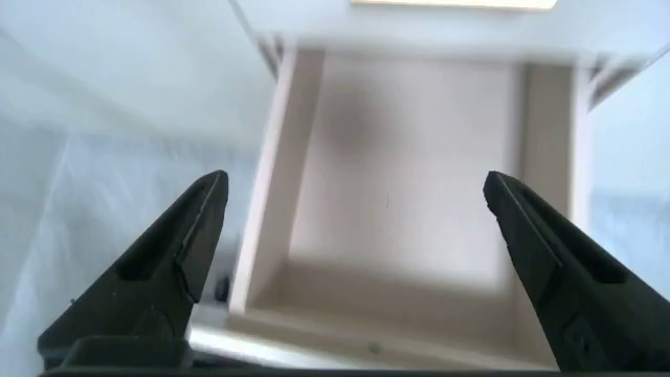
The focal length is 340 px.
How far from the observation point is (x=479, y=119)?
53.5cm

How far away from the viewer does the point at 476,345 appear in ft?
1.430

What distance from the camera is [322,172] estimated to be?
0.536m

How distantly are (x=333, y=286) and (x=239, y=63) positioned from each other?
0.334m

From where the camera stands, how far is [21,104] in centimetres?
77.4

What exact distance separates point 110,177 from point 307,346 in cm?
97.1

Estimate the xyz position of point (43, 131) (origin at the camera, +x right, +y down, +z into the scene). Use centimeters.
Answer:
(-84.4, -16.4, 98.8)

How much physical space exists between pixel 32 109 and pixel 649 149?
125.3cm

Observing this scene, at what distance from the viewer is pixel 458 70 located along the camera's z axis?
0.561m

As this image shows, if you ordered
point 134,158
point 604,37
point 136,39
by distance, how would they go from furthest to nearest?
1. point 134,158
2. point 136,39
3. point 604,37

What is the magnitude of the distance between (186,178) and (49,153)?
43.4cm

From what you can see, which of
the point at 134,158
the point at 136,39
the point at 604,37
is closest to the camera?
the point at 604,37

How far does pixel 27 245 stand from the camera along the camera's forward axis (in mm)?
997

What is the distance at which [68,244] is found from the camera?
1.012 m

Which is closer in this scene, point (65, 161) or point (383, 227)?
point (383, 227)

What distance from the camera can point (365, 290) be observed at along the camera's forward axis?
0.489 m

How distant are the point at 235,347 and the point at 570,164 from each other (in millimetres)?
401

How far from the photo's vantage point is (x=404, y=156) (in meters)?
0.533

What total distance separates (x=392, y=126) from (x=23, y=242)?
1.115 metres

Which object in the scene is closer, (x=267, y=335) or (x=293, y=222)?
(x=267, y=335)

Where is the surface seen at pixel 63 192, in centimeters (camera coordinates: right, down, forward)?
(-83.6, 1.4, 105.1)

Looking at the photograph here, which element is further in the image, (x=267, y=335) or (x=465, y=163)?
(x=465, y=163)

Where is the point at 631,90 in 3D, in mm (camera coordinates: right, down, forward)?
(358, -117, 408)
